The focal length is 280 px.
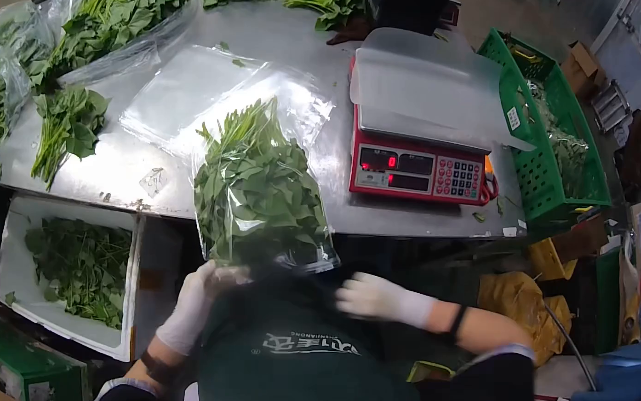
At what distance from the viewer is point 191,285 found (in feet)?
1.254

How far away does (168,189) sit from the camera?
0.495 metres

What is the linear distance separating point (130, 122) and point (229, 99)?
0.828 ft

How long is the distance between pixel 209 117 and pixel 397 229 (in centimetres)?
44.5

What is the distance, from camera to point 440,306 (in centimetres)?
43.3

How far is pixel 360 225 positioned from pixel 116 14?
0.885m

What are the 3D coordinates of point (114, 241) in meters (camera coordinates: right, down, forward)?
(-0.782, 0.177, 0.870)

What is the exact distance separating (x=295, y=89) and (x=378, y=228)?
13.93 inches

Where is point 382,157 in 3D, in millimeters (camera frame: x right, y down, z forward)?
(116, -77, 515)

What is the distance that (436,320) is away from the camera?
0.424m

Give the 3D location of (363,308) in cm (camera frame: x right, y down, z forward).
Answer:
(7.6, 17.9, 44.4)

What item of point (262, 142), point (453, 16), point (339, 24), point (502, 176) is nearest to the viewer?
point (262, 142)

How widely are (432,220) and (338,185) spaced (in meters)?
0.212

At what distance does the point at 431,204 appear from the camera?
0.570 metres

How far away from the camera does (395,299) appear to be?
0.450 metres

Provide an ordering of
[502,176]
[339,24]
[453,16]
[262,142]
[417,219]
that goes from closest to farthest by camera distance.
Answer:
[262,142]
[417,219]
[502,176]
[339,24]
[453,16]

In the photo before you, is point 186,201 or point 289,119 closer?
point 186,201

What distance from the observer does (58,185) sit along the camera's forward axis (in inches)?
17.96

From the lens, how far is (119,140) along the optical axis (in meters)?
0.520

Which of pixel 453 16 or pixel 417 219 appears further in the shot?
pixel 453 16

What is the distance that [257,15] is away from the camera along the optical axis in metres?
0.717

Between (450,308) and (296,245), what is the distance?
0.961 feet

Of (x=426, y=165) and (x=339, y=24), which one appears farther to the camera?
(x=339, y=24)
